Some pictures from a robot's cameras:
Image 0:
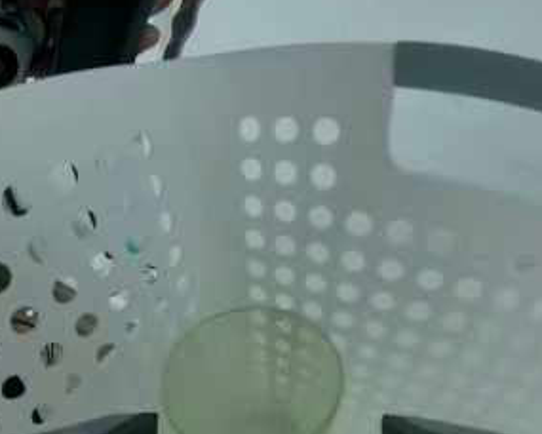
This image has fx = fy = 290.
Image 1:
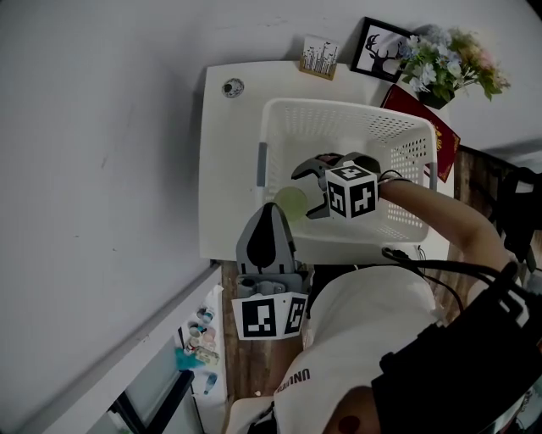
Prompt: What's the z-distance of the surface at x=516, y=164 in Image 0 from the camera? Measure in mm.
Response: 393

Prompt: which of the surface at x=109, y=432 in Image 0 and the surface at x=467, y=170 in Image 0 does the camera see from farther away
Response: surface at x=467, y=170 in Image 0

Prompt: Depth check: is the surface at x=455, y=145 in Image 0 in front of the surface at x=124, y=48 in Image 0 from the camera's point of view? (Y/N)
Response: N.

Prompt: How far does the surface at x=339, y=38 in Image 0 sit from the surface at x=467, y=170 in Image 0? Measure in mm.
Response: 299

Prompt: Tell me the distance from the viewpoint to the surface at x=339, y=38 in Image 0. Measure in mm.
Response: 453

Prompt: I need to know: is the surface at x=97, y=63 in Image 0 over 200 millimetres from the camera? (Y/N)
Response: N.

